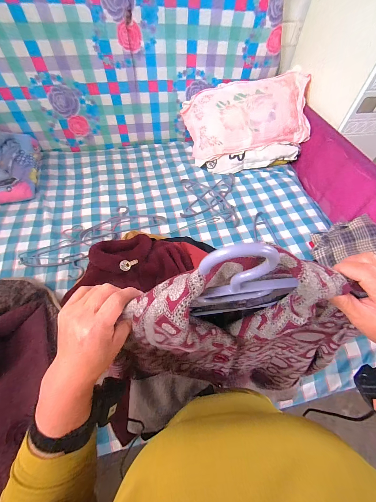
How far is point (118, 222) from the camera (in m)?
1.050
